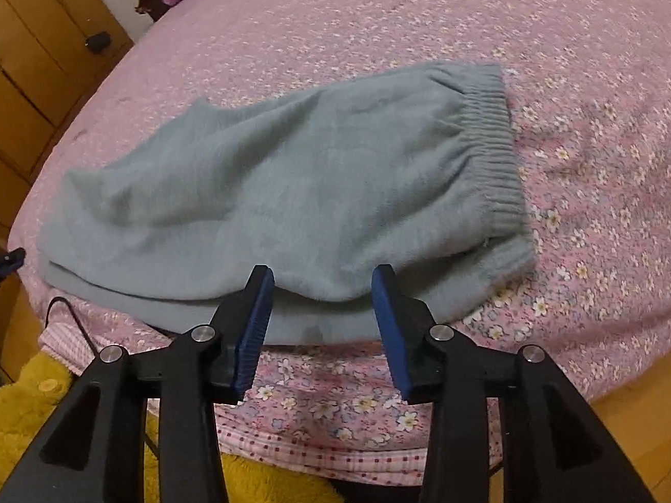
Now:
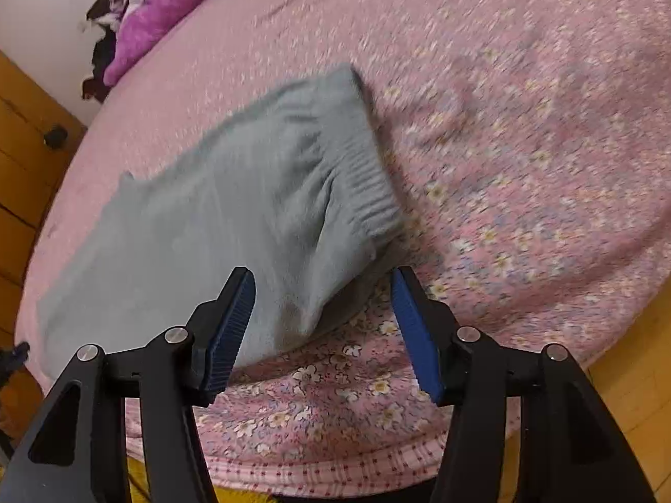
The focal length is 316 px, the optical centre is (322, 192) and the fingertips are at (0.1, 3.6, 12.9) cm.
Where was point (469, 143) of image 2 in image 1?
[580, 184]
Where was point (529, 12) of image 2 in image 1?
[643, 83]
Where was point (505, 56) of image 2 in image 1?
[621, 117]
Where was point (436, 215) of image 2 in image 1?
[549, 240]
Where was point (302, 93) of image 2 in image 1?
[450, 67]
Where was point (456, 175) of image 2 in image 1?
[568, 209]
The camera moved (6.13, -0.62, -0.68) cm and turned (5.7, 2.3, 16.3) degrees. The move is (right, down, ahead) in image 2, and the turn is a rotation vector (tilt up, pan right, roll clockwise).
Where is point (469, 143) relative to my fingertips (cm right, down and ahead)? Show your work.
Same point in image 1: (580, 184)
Lens distortion: too large to triangulate
Depth by eye ≈ 14.7 cm
Right of the camera ≈ 7.5 cm
Down from the camera ≈ -2.5 cm
Offset = (right, down, depth) − fingertips = (7.5, -2.5, 14.7) − (0.1, 3.6, 12.9) = (7.4, -6.1, 1.8) cm
Is that point where the fingertips would close? no
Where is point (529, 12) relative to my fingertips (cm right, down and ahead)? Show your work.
Same point in image 1: (643, 83)
Lens distortion: too large to triangulate
Depth by eye ≈ 15.9 cm
Right of the camera ≈ 14.6 cm
Down from the camera ≈ -12.7 cm
Offset = (right, down, depth) − fingertips = (14.6, -12.7, 15.9) − (0.1, 3.6, 12.9) = (14.5, -16.3, 3.0) cm
Is that point where the fingertips would close? no
